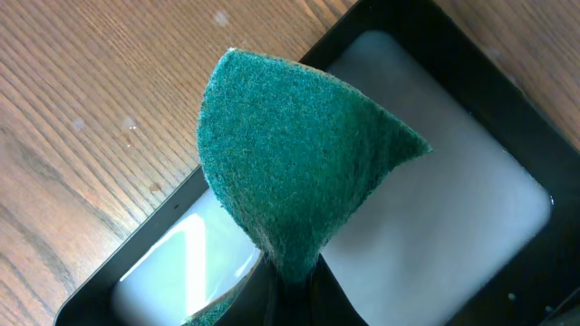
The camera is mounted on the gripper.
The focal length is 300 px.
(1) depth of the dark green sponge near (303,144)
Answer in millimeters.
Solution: About 80 mm from the camera.
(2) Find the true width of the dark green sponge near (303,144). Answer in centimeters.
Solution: 5.7 cm wide.
